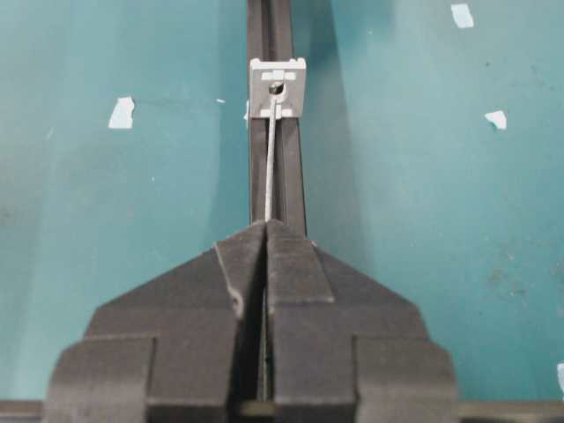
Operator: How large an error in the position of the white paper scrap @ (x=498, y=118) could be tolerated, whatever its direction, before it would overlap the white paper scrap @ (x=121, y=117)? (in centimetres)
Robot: 17
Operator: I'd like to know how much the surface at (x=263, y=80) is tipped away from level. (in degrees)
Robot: 89
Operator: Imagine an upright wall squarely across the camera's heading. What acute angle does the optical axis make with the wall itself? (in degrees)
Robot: 31
